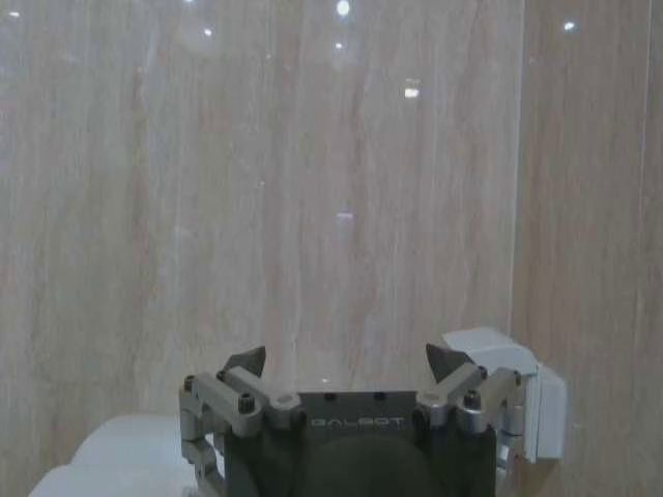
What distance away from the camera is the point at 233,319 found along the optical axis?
50.4 cm

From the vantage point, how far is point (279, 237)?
0.512m

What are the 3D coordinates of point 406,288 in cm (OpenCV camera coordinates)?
(11.2, 4.2, 52.2)

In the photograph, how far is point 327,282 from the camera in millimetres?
514

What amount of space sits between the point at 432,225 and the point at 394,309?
0.379 ft

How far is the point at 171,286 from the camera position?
501mm

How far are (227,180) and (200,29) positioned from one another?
6.88 inches

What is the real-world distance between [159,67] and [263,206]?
0.219 meters

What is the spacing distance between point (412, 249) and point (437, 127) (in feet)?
0.490

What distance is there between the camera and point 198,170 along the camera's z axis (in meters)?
0.505

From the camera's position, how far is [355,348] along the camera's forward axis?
0.512m

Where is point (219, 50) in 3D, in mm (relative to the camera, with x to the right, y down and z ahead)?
(-173, -228, 504)

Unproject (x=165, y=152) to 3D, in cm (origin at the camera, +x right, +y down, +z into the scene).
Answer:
(-25.3, -11.2, 50.1)

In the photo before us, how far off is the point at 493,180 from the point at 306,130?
11.79 inches

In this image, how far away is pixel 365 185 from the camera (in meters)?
0.523

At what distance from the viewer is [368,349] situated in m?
0.513

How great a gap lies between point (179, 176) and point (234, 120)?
0.341ft

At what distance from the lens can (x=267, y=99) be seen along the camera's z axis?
513 millimetres
